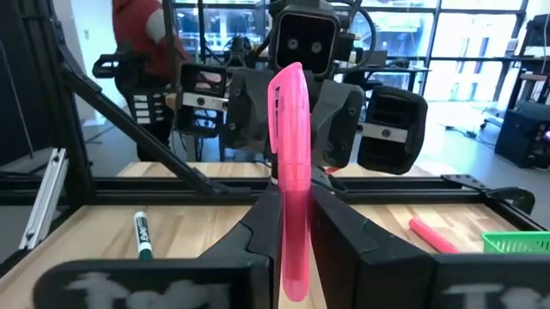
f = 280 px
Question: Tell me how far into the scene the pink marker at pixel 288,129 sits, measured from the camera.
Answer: Around 102 mm

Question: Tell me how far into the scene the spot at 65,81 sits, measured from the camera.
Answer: Around 409 mm

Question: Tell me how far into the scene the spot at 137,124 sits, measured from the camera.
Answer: Around 447 mm

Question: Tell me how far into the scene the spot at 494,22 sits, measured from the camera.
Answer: Around 4140 mm

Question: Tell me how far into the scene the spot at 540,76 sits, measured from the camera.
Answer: Around 2807 mm

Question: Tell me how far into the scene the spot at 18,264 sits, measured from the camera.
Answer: Around 355 mm

